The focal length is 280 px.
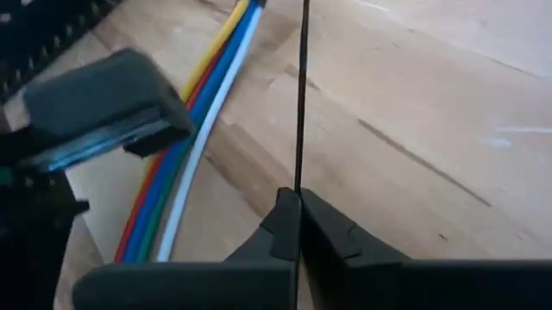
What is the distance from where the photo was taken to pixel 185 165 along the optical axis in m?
0.147

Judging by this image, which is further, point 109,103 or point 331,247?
point 109,103

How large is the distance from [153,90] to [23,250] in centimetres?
8.0

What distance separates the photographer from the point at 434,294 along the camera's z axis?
3.5cm

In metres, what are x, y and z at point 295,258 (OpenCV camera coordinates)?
(0.004, 0.022, 0.060)

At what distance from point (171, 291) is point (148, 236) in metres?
0.116

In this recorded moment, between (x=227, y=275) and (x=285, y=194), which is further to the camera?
(x=285, y=194)

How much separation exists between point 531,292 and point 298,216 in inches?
2.07

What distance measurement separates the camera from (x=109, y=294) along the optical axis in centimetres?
3.5

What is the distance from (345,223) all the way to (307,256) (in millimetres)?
21

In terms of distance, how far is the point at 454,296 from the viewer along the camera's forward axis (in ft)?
0.115

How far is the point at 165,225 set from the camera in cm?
14.0

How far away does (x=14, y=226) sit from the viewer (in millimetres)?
103

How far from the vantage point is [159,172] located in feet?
0.474

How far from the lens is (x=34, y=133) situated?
96 millimetres

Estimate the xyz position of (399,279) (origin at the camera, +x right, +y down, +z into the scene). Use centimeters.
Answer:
(1.7, 1.7, 3.8)

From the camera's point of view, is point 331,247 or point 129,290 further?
point 331,247

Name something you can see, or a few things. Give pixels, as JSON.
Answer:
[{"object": "thin black strand", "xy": [302, 86]}]
